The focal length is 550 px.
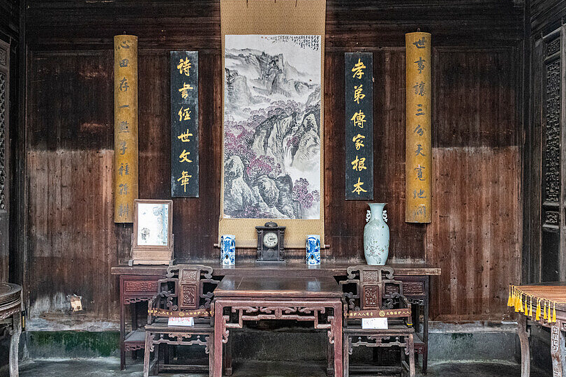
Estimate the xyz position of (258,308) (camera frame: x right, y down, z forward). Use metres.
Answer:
(-0.16, 0.80, 3.66)

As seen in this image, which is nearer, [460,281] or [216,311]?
[216,311]

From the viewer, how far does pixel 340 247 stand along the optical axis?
491 centimetres

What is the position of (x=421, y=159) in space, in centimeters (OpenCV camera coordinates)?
(119, -25, 478)

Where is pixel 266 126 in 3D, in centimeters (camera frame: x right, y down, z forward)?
(-15, -55, 491)

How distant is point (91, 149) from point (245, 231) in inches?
61.9

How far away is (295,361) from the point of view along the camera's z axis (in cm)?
475

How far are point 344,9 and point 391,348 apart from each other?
9.83 feet

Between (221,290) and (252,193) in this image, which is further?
(252,193)

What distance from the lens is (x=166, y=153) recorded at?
495 cm

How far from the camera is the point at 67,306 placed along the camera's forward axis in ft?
16.2

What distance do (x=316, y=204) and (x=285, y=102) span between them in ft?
3.10

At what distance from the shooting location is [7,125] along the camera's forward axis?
4.68 meters

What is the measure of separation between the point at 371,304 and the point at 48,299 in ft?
9.57

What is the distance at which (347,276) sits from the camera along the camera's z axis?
430 cm

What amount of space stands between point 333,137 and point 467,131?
1186 mm

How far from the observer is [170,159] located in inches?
194

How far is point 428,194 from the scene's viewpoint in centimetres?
479

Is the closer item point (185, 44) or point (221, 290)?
point (221, 290)

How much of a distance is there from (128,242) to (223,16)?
219 centimetres

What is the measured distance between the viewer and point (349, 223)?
4921 mm
